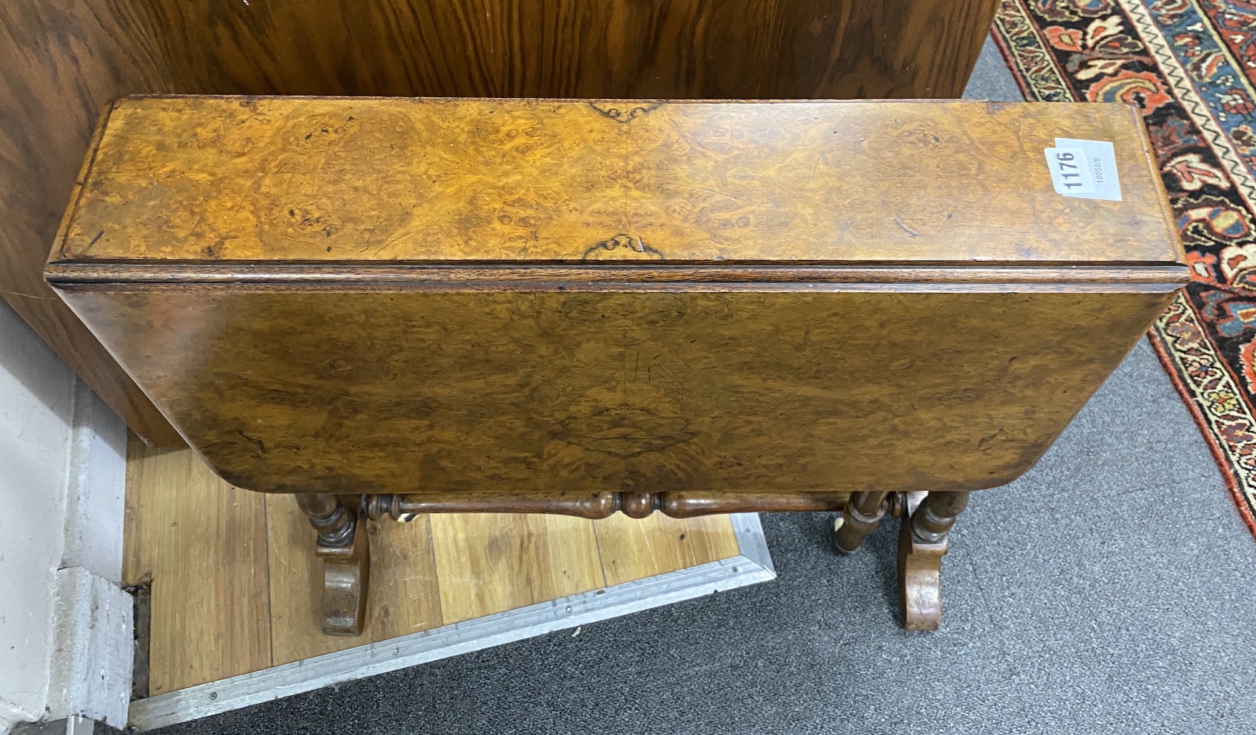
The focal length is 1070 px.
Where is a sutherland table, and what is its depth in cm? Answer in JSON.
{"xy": [618, 299], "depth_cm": 66.9}
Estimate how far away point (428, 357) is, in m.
0.71
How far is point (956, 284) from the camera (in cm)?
67.2
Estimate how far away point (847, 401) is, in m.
0.75
